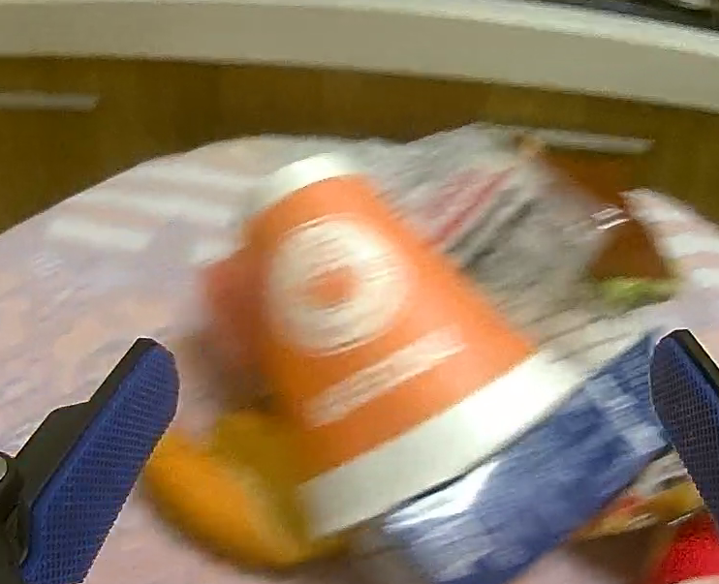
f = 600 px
Prompt: Can you estimate how far pixel (44, 131) is from the blue-and-white box at (514, 497)? Round it.
Response: 51 cm

Prompt: Tell me if the blue-and-white box at (514, 497) is nearer to the camera than 30 cm.
Response: yes

Prompt: In this picture, how far from the camera is pixel (560, 60)? Round it.
Response: 41 cm

Prompt: Need the closer of pixel (44, 131) and the orange cup at (363, 303) to the camera.
Response: the orange cup at (363, 303)

Prompt: which is deeper pixel (490, 154) or pixel (271, 470)
Response: pixel (490, 154)

